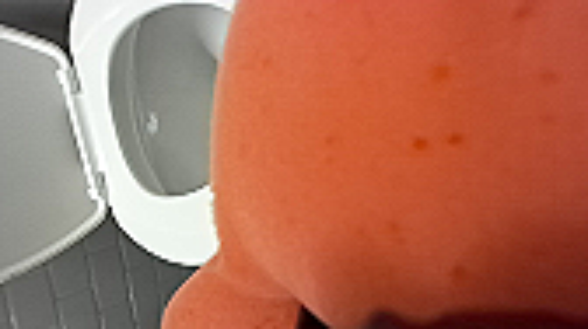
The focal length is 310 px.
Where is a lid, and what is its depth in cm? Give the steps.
Pixel: (50, 204)
Endpoints: (52, 47), (52, 253)
Span in the image = 253 − 47 = 206 px
Physical span ≈ 31.2 cm
Distance = focal length × physical span / span in the image = 310 × 31.2 / 206 = 47.0 cm
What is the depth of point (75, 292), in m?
0.730
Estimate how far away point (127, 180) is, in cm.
45.1
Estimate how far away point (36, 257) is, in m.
0.438
